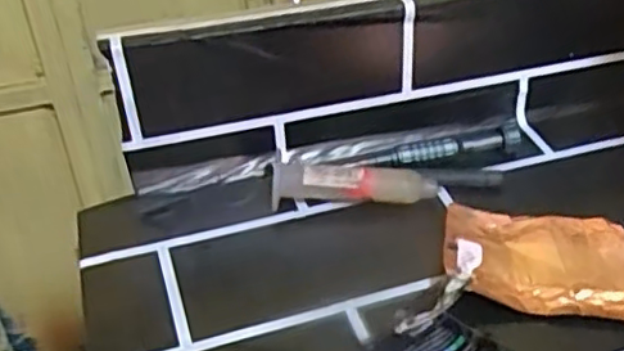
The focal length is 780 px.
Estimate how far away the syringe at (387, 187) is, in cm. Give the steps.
Opposite edges: (271, 184), (503, 180)
True span ~ 12.6 cm
Span in the image = sqrt((503 - 271)**2 + (184 - 180)**2) = 232 px
Distance from the camera = focal length * true span / span in the image = 780 * 12.6 / 232 = 42.4 cm
